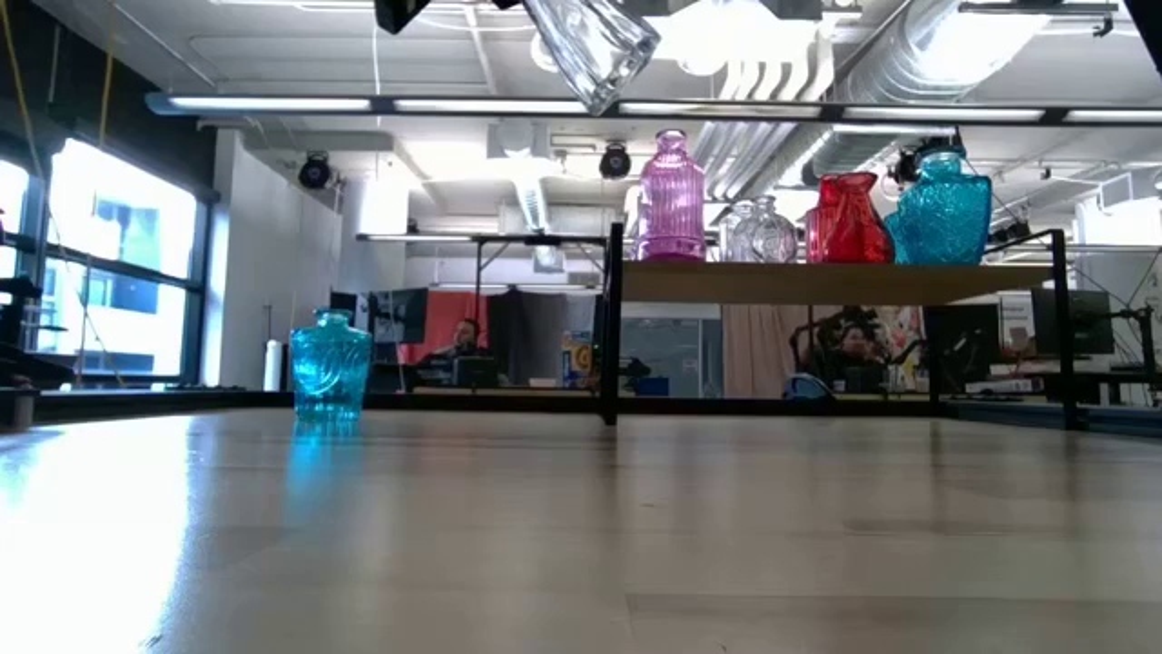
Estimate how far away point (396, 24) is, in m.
0.45
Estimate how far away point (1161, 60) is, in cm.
38.7
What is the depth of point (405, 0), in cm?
46.3
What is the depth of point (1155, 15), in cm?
38.0
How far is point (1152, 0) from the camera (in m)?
0.38
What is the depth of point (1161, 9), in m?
0.38
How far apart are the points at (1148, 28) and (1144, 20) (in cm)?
0.5
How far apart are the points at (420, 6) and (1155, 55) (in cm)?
51.8
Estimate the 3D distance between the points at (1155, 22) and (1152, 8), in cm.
0.9
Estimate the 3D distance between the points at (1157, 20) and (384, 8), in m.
0.52
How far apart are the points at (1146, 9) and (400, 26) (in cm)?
51.5
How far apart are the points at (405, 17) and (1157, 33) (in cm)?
52.1
